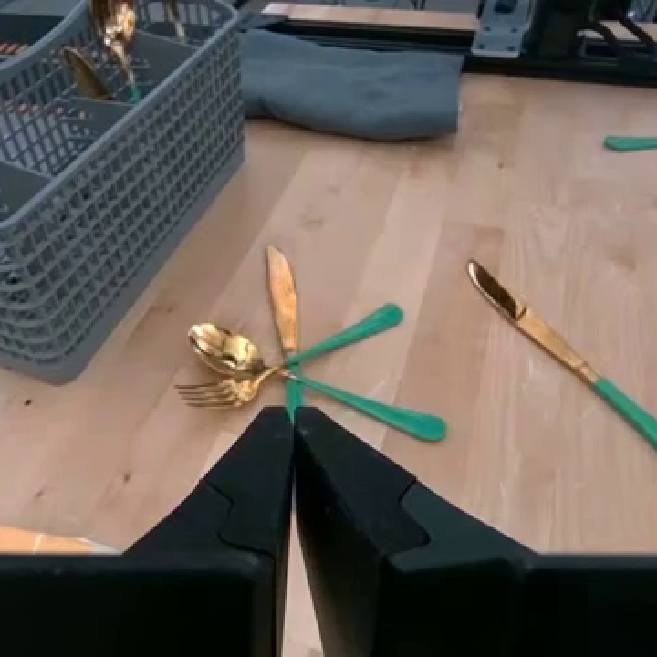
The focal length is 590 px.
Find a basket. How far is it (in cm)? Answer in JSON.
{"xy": [48, 188], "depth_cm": 33.6}
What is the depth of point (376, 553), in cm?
6.2
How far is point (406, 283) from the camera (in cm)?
43.9
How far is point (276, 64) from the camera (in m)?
0.650
